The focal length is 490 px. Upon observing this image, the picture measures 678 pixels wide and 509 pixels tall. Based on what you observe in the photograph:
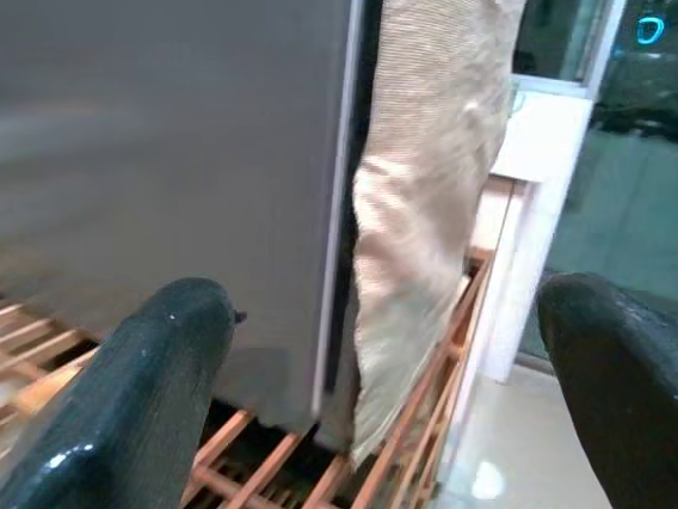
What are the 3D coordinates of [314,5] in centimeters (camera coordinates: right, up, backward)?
(-1.2, 12.2, -23.9)

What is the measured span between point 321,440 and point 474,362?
555 millimetres

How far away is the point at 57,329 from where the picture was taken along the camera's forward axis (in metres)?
0.472

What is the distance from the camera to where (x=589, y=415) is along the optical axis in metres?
0.080

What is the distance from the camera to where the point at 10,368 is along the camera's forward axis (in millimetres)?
429

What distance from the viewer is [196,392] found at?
0.257 ft

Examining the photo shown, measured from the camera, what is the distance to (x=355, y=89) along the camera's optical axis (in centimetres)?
25.2

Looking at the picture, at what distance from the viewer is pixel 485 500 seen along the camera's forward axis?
3.274 feet

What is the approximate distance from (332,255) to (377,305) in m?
0.046

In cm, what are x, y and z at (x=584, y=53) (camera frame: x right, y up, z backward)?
(54.3, 44.5, -106.2)

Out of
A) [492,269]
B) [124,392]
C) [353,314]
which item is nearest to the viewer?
[124,392]

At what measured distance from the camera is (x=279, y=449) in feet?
1.186

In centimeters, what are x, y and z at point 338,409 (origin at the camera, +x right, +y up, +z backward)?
(0.0, -10.4, -32.5)

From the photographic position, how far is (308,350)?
0.322 m

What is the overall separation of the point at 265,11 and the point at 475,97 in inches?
6.92

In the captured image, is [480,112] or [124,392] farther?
[480,112]

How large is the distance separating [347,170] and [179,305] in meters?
0.200

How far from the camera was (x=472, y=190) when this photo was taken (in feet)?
1.485

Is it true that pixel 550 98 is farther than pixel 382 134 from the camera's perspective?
Yes

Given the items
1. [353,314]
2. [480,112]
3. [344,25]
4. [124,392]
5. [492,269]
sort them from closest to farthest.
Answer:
1. [124,392]
2. [344,25]
3. [353,314]
4. [480,112]
5. [492,269]

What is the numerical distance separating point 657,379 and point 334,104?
0.711 feet

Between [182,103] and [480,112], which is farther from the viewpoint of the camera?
[480,112]

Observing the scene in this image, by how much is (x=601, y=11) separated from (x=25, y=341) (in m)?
1.206
